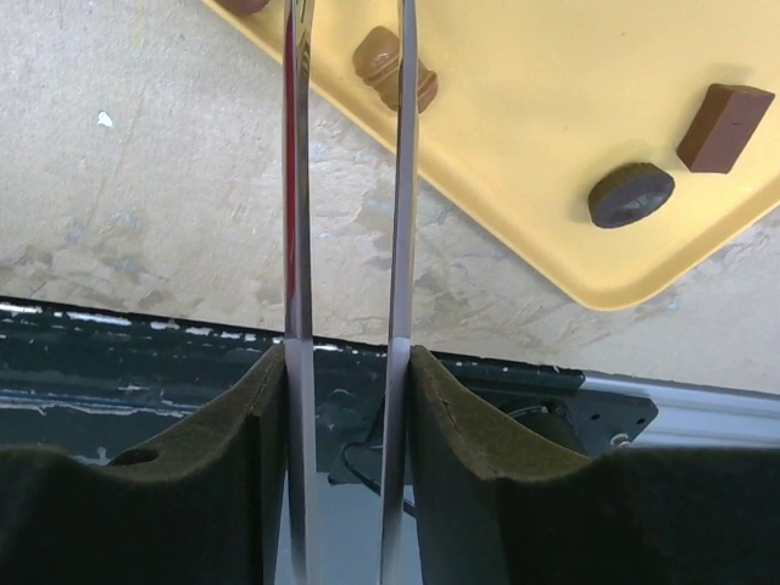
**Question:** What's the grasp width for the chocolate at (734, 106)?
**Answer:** around 0.024m

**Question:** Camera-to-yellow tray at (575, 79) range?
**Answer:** around 0.216m

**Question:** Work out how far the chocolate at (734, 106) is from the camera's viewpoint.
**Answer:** around 0.217m

